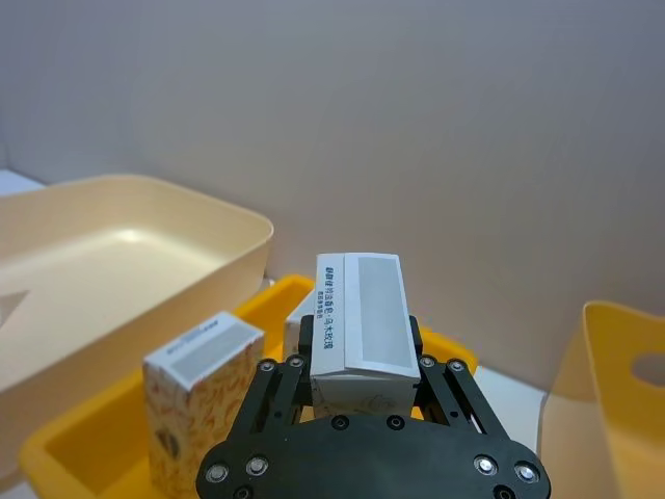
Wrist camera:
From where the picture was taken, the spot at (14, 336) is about 347 millimetres away.
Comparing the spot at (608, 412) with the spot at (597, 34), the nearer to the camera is the spot at (597, 34).
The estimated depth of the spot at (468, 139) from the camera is 363 millimetres.
